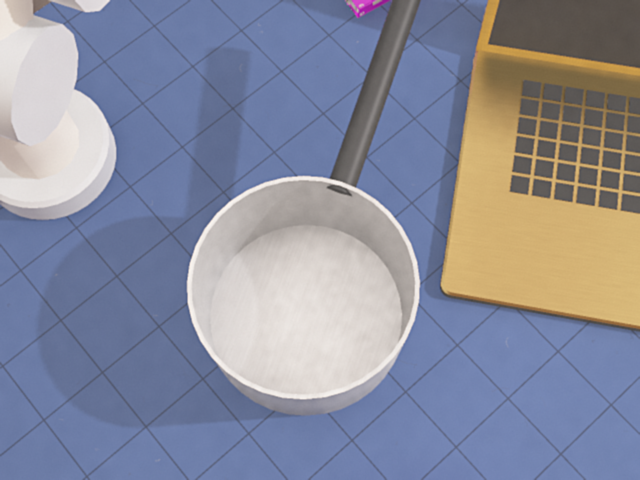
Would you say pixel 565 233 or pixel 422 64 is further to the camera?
pixel 422 64

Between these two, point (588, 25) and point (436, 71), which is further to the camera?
point (436, 71)

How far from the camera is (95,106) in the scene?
765mm

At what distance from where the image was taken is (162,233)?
759mm

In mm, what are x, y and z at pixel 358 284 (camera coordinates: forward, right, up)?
(739, 32, -37)

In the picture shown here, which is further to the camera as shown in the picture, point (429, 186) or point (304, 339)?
point (429, 186)

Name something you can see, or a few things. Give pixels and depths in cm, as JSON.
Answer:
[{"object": "pot", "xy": [311, 271], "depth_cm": 74.3}]

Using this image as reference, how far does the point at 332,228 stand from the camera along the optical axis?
0.755m

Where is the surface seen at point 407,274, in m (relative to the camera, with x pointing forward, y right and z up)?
(0.679, 0.067, -0.027)

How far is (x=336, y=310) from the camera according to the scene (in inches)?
28.78

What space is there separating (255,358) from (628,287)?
12.33 inches

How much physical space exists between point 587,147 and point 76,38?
0.478 meters

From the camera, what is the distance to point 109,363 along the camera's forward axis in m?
0.721

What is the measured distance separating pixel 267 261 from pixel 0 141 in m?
0.232

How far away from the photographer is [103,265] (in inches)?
29.52

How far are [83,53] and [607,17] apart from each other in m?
0.471

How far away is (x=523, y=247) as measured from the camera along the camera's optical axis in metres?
0.740

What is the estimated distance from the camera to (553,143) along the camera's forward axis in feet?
2.531
